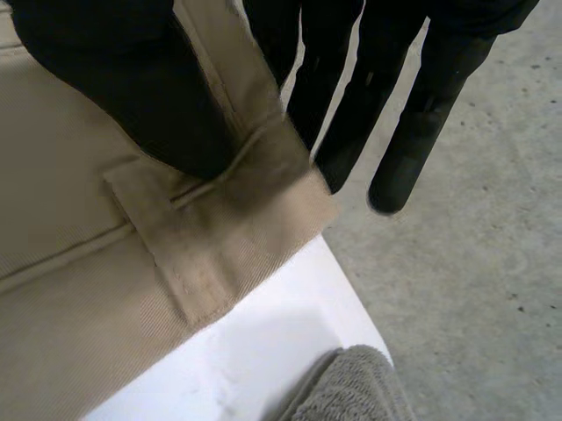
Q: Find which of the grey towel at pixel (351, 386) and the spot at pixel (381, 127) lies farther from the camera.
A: spot at pixel (381, 127)
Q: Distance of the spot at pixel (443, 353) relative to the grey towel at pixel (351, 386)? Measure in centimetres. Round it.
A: 40
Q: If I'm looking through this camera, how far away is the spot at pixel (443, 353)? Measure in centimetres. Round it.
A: 56
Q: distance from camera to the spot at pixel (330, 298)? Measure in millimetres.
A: 457
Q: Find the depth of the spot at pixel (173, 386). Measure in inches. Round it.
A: 7
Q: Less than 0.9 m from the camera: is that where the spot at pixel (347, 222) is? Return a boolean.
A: true
